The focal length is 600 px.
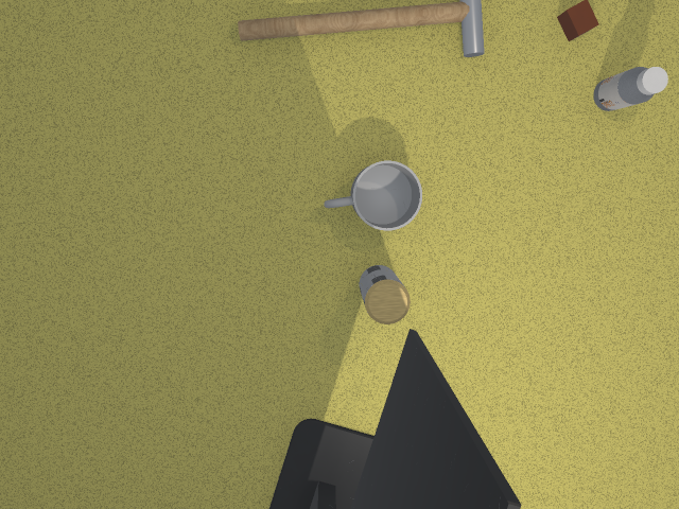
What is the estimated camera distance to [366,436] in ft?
2.75

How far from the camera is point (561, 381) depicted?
843 mm

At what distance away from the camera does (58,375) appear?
82.8cm

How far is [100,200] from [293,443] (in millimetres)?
424

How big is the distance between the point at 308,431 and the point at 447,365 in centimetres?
21.5

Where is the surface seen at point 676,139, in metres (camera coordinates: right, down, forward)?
(0.457, -0.156, 0.806)

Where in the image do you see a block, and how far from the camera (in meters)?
(577,20), 0.754 meters

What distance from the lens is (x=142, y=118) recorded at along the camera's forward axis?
790 millimetres

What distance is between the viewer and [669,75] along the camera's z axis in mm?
796

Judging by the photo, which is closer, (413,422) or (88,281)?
(413,422)

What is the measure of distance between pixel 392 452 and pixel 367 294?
0.18 metres

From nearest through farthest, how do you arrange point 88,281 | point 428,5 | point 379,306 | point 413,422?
point 413,422
point 379,306
point 428,5
point 88,281

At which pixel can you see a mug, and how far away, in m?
(384,195), 0.804 m

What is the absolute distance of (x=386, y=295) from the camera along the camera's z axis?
2.256 feet

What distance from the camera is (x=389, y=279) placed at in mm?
691

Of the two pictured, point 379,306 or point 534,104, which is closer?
point 379,306

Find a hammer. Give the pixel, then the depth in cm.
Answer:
(375,21), 75.8 cm

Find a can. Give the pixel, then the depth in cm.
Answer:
(384, 295), 68.8 cm

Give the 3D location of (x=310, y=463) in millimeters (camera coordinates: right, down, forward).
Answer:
(-41, 295, 840)

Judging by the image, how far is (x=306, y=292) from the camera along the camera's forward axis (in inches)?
32.34

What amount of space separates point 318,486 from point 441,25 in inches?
25.36
